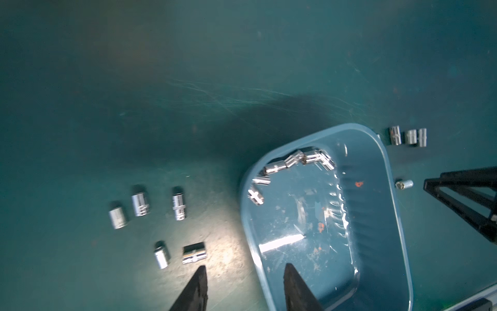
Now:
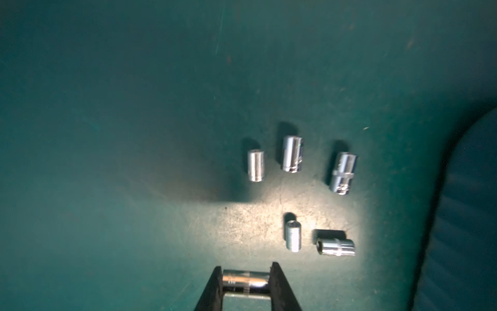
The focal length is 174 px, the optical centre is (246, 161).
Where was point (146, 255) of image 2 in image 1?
out of view
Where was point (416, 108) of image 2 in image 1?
[213, 158]
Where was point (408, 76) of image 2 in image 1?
[201, 144]
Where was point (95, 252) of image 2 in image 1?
out of view
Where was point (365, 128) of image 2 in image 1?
[187, 176]
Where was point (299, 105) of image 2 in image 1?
[141, 173]
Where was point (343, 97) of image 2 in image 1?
[167, 162]
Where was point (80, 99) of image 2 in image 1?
out of view
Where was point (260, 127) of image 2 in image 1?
[118, 192]
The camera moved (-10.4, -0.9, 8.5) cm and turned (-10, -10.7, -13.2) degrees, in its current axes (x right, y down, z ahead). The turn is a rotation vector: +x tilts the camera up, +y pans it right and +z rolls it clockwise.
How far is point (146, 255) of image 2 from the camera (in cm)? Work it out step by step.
Match in image 1: out of view, so can't triangulate
Depth ≈ 13.9 cm
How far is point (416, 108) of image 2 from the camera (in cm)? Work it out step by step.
Match in image 1: (213, 158)
Lens distortion: small
Corrected for the turn = (213, 158) rotated by (10, 10.7, 13.2) degrees = (250, 124)
Shift in x = 250 - 416 = -166 px
Pixels from centre = 250 - 246 = 4 px
Depth = (focal length * move right - pixels from centre * move ahead) / shift = (174 * (-10.4) - 4 * 8.5) / (-166) = (-1809.6 - 34) / (-166) = -1843.6 / (-166) = 11.1 cm
